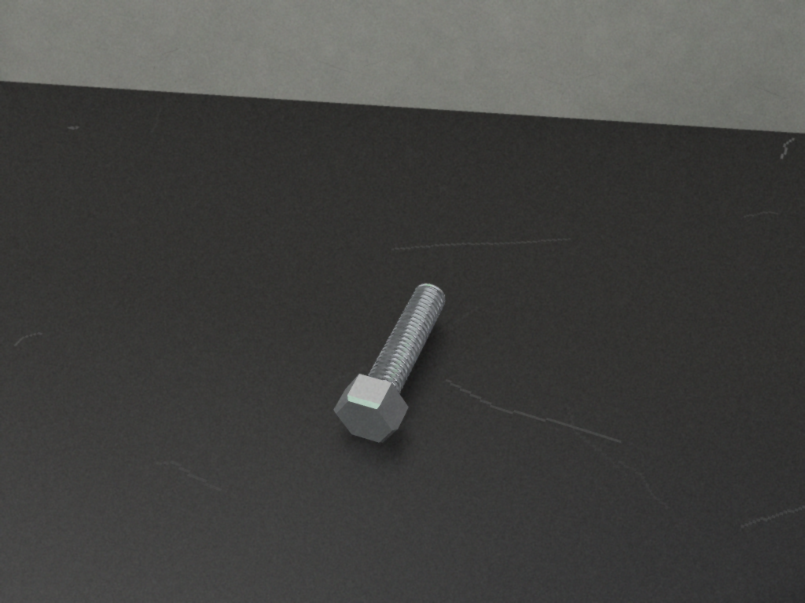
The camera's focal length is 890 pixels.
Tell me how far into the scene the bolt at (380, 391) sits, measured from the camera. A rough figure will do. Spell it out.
One hundred eighty-one millimetres

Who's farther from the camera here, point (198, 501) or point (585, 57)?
Point (585, 57)

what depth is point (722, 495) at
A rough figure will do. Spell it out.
One hundred seventy-six millimetres

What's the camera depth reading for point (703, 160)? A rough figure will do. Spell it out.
Two hundred fifty-eight millimetres

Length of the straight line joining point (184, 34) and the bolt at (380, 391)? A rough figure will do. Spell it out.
One hundred fifty-three millimetres

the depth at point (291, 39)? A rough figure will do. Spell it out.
Two hundred seventy-two millimetres

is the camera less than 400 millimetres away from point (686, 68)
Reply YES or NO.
YES

